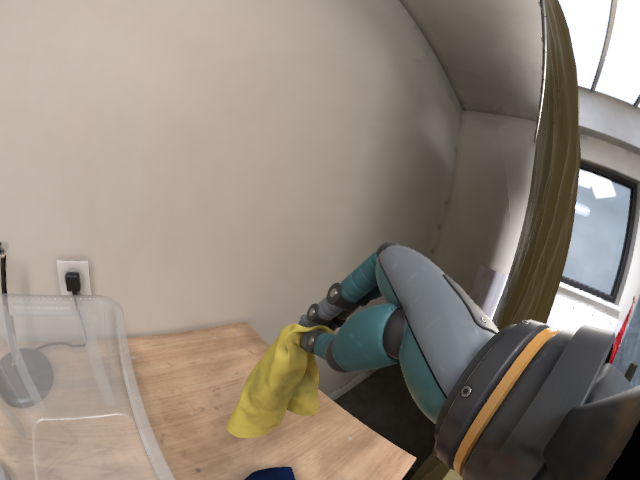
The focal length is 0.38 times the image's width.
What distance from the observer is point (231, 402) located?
0.396 metres

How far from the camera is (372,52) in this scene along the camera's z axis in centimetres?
76.0

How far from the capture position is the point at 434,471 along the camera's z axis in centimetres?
41.7

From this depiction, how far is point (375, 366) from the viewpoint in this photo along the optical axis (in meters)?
0.097

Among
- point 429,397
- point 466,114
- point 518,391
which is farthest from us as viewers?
point 466,114

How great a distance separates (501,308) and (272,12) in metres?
1.679

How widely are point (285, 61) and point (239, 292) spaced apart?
2.243 feet

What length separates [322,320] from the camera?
0.169m

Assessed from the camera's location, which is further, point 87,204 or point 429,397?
point 87,204

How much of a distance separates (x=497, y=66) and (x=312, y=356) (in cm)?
181.4

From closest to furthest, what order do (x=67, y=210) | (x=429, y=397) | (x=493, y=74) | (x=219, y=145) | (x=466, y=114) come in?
(x=429, y=397) < (x=67, y=210) < (x=219, y=145) < (x=493, y=74) < (x=466, y=114)

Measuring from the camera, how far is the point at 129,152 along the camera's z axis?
14.51 inches

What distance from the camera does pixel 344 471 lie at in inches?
11.25

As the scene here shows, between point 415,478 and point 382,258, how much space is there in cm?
113.0

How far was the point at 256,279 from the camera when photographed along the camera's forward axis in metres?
0.713

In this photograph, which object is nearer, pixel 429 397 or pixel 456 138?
pixel 429 397

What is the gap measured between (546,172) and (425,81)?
0.860 m

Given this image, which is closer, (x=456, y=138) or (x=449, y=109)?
(x=449, y=109)

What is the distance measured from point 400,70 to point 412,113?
24.8 centimetres

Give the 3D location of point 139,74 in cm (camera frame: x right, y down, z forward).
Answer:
(-37.4, -34.3, 31.8)

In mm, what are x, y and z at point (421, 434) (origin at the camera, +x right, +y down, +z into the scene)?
(688, 1318, 1166)

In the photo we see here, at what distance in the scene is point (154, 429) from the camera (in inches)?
10.22

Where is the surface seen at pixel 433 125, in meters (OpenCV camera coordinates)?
(0.729, -0.736, 1.319)
